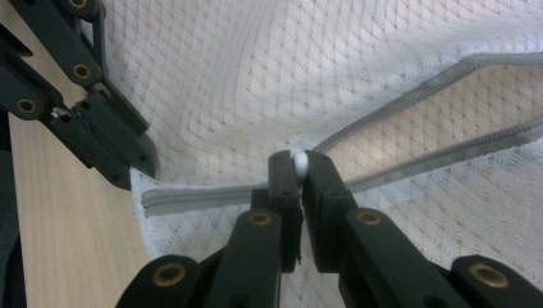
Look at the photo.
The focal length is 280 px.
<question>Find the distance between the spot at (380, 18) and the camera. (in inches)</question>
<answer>6 in.</answer>
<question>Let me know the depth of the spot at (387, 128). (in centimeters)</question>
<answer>13 cm.</answer>
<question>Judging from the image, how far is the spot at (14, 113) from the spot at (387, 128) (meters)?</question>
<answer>0.14 m.</answer>
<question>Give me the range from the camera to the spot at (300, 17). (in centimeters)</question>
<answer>15 cm.</answer>
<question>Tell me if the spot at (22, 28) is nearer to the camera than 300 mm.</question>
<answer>Yes.</answer>
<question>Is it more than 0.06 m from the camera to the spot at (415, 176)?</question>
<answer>Yes.</answer>
